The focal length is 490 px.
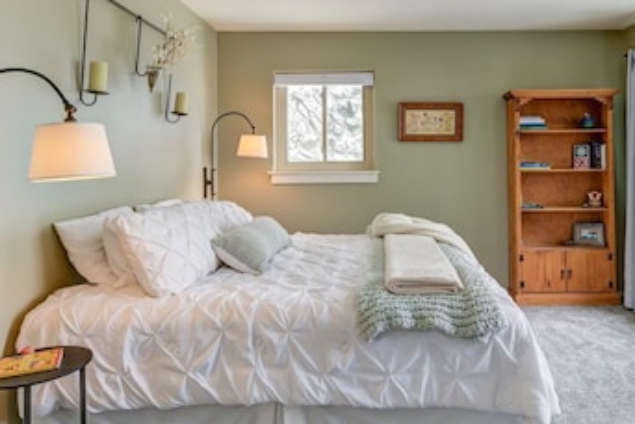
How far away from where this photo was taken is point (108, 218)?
91.2 inches

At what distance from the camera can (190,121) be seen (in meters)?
4.03

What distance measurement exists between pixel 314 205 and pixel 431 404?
2810 millimetres

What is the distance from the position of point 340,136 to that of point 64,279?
2.72 meters

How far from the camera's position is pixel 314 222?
4.63 m

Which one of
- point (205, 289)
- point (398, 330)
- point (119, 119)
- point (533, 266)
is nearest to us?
point (398, 330)

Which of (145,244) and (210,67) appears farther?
(210,67)

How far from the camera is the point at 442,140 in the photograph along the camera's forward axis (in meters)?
4.39

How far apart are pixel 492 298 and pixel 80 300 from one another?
67.0 inches

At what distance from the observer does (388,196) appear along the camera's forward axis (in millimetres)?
4523

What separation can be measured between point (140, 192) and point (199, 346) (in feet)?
4.87

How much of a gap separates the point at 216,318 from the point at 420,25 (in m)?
3.18

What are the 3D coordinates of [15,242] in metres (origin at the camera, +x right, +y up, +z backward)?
(-1.18, -0.10, -2.16)

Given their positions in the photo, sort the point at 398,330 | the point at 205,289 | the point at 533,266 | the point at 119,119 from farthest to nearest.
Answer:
the point at 533,266, the point at 119,119, the point at 205,289, the point at 398,330

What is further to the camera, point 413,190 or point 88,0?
point 413,190

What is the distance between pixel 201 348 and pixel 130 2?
208 centimetres

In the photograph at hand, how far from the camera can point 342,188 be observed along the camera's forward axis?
4.57 meters

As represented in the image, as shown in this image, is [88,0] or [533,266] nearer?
[88,0]

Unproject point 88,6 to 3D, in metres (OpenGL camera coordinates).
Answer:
(-1.14, 1.05, -2.55)

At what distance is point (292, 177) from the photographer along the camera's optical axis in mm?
4596

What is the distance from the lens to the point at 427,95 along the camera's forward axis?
172 inches

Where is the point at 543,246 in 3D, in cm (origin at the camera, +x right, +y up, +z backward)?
(205, -30, -430)

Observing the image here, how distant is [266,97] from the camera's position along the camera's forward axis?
4.57 meters
